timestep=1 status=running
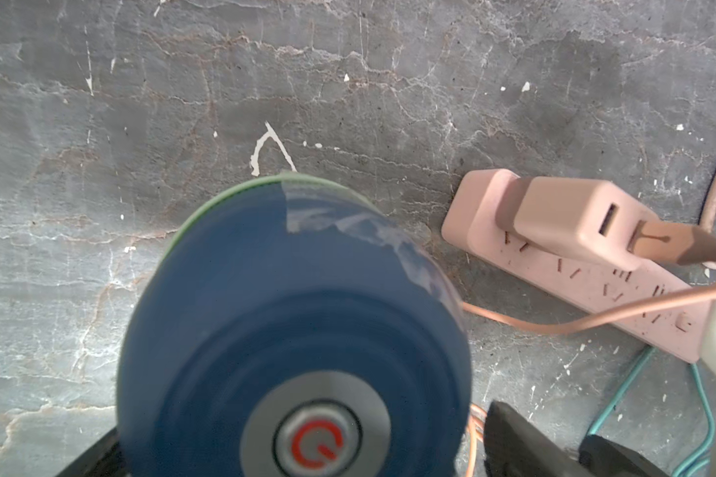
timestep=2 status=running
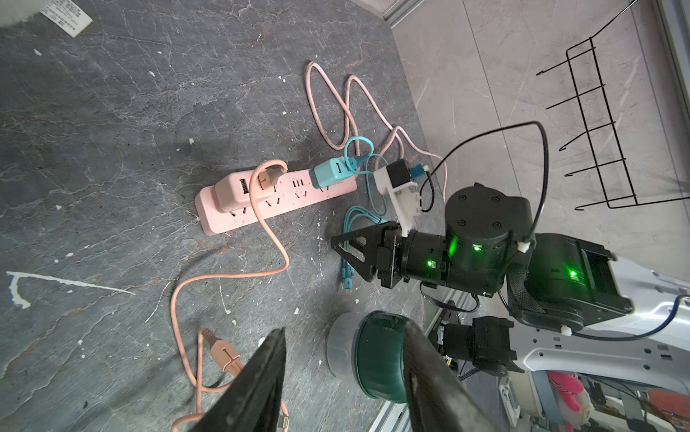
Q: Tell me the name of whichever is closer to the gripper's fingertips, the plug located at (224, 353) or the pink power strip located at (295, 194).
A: the plug
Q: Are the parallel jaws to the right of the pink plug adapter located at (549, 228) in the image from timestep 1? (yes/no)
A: no
